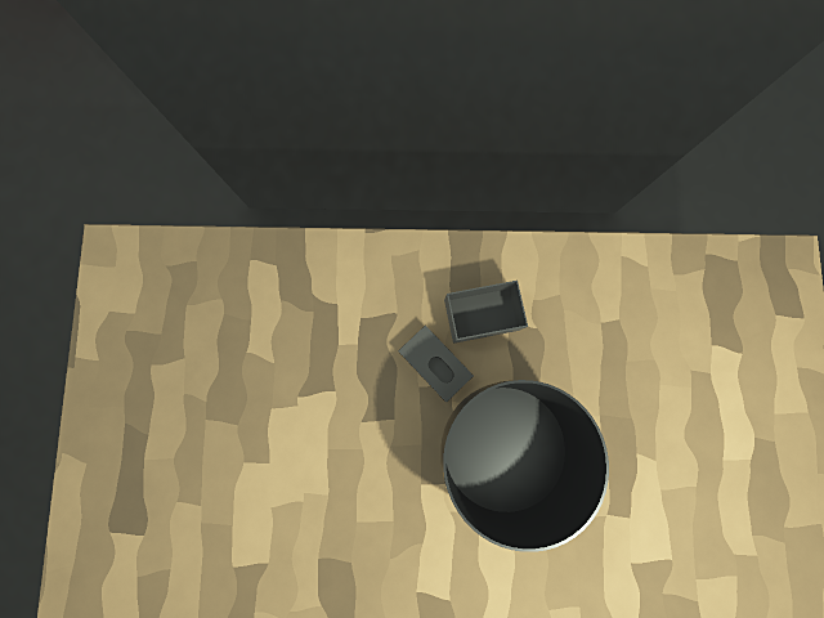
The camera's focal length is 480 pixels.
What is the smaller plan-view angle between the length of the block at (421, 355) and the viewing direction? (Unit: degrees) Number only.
45
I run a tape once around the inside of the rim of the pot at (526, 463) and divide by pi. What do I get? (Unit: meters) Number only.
0.188
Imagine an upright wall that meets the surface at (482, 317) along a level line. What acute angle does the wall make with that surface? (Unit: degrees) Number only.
90
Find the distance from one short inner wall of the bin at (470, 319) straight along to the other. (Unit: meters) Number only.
0.097
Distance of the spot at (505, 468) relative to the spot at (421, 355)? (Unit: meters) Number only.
0.199
